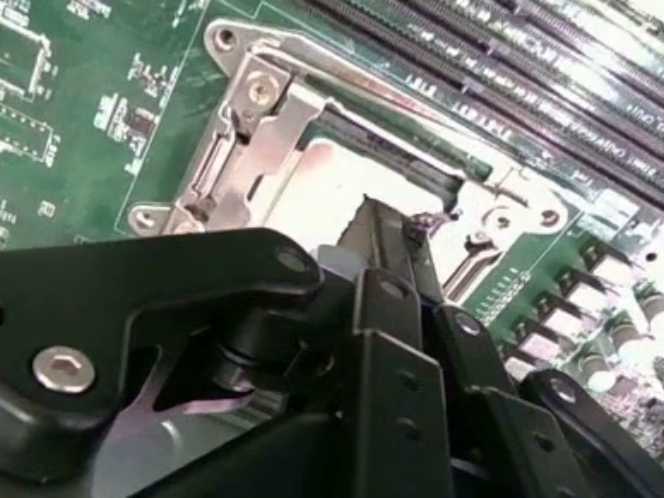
<question>distance camera the cpu cover at (x=274, y=137)
I need it in metres. Just the number.</question>
<answer>0.166</answer>
<question>Please compute the straight-line distance between the cpu cover at (x=274, y=137) and the surface at (x=618, y=341). I need it in metres. Just the number.</question>
<answer>0.114</answer>
<question>Which one's nearer, the surface at (x=266, y=464) or the surface at (x=618, y=341)?</question>
<answer>surface at (x=266, y=464)</answer>
<question>is the camera less than 0.3 m away from the surface at (x=79, y=33)
(yes/no)</question>
<answer>yes</answer>
<question>Please determine how far apart the surface at (x=45, y=399) and the surface at (x=620, y=240) are. I need it in metres. Just the number.</question>
<answer>0.159</answer>
<question>For the surface at (x=620, y=240) and the surface at (x=14, y=389), whose distance to the camera is larger?</question>
<answer>surface at (x=620, y=240)</answer>
<question>Given 0.16 m, is the surface at (x=45, y=399) nearer the camera than that? (yes/no)</question>
<answer>yes</answer>
<question>depth from camera for the surface at (x=344, y=65)
I need it in metres. Just the number.</question>
<answer>0.161</answer>
